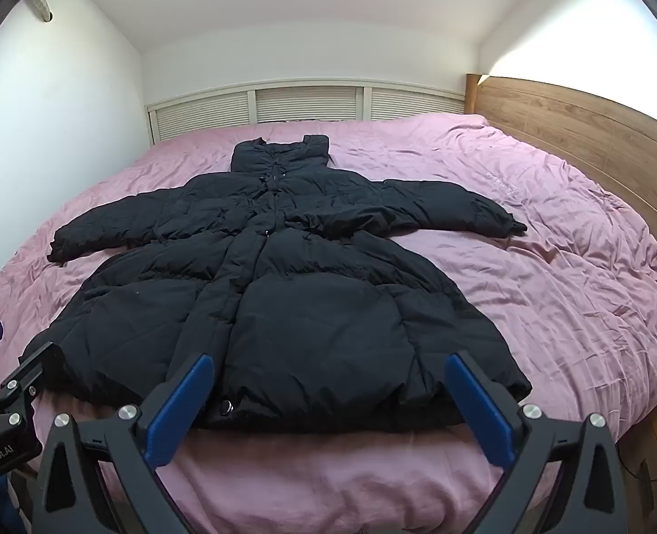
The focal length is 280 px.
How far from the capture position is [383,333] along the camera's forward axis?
0.242m

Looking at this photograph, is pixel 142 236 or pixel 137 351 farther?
pixel 142 236

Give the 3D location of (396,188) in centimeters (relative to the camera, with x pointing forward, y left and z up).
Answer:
(59.7, -15.4, 18.0)

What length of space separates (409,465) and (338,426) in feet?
0.239

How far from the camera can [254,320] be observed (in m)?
0.230

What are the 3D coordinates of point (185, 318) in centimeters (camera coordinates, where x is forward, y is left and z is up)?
(24.7, 14.4, -5.1)

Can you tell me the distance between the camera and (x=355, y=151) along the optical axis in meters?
0.990

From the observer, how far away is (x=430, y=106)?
5.080 feet

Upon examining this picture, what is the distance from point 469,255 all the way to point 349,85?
4.981 feet

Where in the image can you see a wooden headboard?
(581, 123)

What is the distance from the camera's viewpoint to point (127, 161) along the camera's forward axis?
1303 millimetres

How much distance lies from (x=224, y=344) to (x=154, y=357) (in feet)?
0.218

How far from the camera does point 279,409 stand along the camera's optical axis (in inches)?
6.82

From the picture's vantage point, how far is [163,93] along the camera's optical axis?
1348mm

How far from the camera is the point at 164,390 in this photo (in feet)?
0.251

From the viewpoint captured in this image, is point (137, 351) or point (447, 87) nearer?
point (137, 351)

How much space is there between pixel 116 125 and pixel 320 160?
1417 millimetres

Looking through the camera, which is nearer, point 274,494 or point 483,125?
point 274,494
